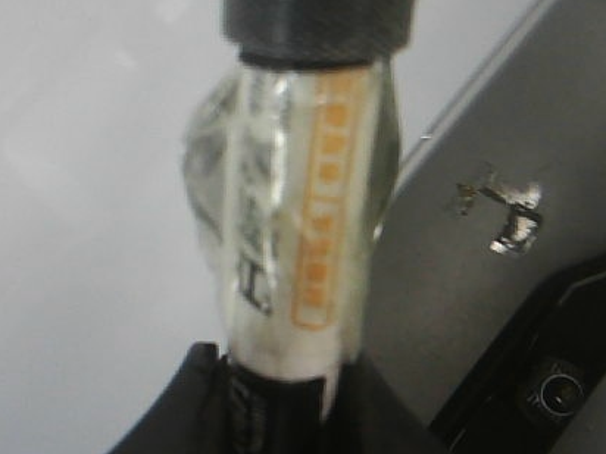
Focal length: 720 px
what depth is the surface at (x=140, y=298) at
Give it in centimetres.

31.4

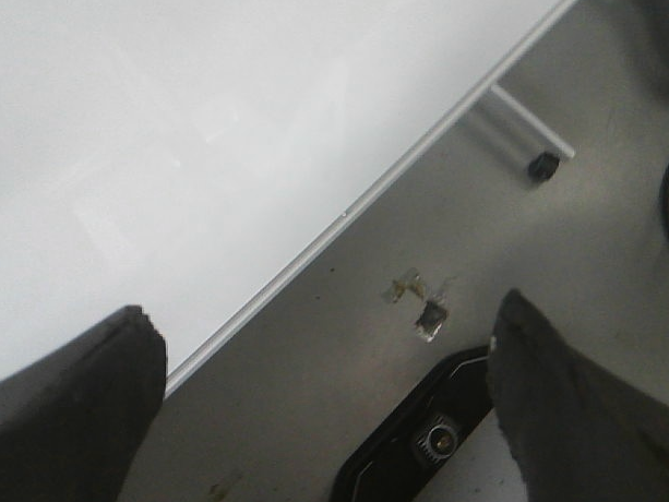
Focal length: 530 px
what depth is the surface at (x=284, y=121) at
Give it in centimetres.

38.2

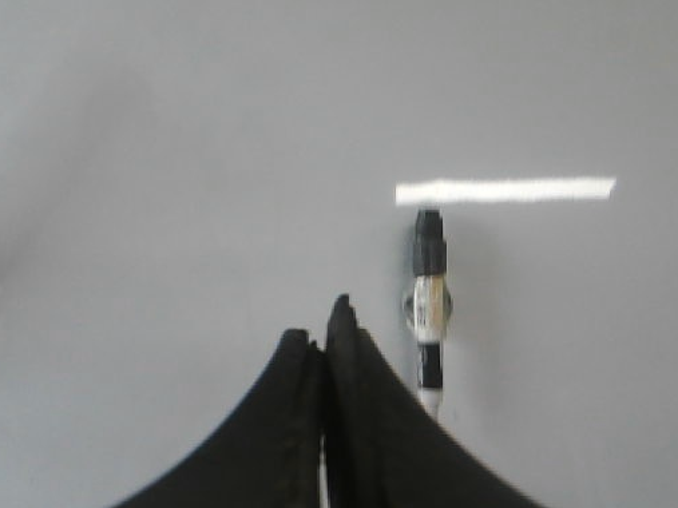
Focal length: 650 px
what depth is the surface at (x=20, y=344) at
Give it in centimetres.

41.9

